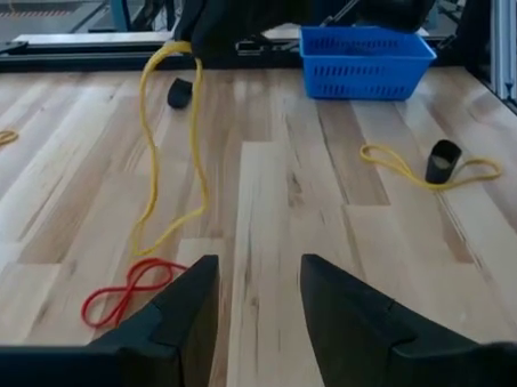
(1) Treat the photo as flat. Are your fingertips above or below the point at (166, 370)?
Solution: above
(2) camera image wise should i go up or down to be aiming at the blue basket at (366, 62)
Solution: up
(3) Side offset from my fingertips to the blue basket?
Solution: right 14.4cm
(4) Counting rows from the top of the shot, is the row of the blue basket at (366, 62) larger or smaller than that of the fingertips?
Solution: smaller
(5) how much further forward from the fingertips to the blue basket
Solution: 35.7cm
